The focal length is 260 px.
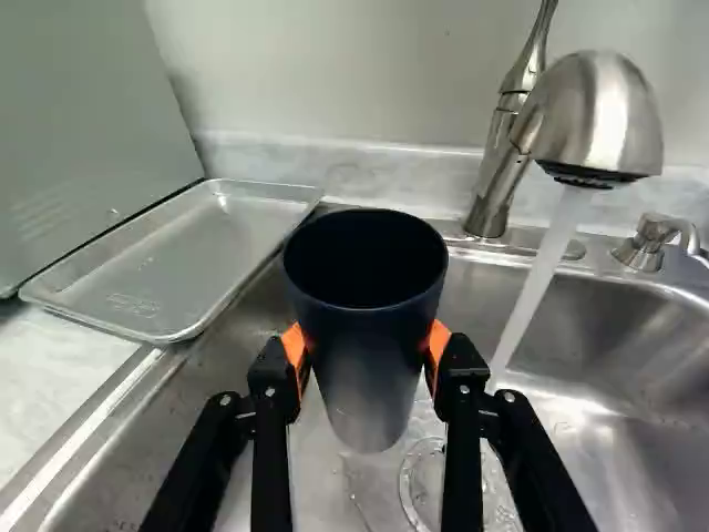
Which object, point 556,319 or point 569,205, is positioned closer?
point 569,205

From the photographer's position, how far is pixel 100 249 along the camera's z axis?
1.093 feet

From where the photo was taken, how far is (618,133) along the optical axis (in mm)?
109

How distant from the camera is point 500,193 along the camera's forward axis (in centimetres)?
30.4

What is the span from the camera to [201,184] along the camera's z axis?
0.474 metres

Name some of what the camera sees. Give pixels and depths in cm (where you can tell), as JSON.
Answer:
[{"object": "curved silver tap", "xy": [598, 116], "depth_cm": 11.3}, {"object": "round dark blue cup", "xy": [369, 356]}, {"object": "shiny metal sink", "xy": [622, 444], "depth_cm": 34.1}]

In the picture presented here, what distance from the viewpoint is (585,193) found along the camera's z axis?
0.408 ft

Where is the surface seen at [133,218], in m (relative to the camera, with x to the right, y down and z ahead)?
(-0.335, -0.087, 0.378)

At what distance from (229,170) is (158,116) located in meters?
0.132

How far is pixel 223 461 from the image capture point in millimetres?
108

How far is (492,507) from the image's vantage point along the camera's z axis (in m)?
0.325

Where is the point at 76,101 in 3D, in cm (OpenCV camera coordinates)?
(-33.0, -20.4, 28.7)

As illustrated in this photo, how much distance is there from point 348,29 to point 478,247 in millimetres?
344

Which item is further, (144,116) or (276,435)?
(144,116)

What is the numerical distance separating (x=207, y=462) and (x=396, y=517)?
331 millimetres

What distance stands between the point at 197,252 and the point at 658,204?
2.136 feet

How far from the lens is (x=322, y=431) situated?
0.383 meters

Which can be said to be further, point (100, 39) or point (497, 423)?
point (100, 39)
